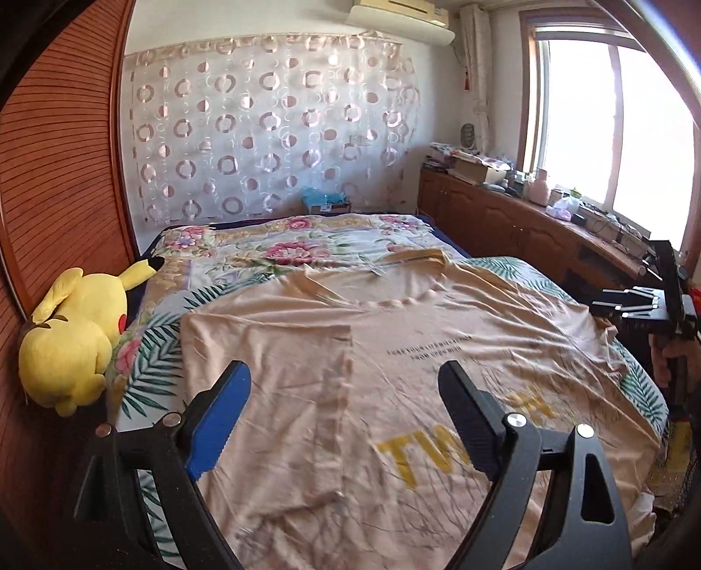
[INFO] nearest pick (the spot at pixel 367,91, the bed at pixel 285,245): the bed at pixel 285,245
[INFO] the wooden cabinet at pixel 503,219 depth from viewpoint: 1.39 meters
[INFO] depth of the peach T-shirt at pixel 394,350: 0.27 meters
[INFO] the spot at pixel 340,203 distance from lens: 1.88 meters
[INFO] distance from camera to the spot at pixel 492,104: 1.51 meters
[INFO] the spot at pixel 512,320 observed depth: 0.31 meters
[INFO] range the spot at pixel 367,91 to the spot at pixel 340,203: 0.92 meters
